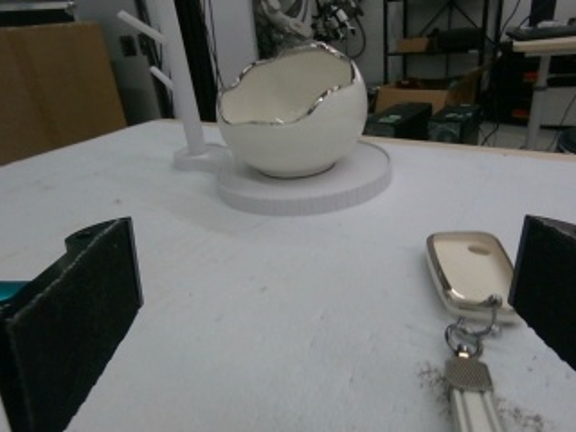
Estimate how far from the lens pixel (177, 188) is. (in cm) 39.6
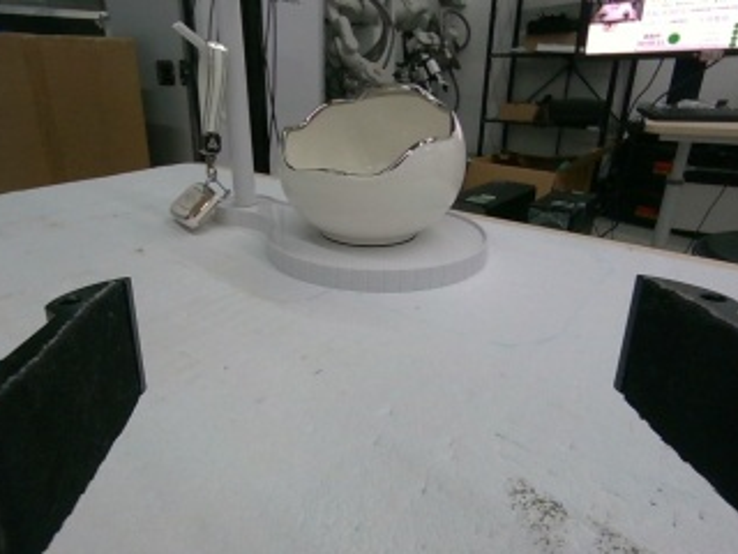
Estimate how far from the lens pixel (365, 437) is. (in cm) 19.4
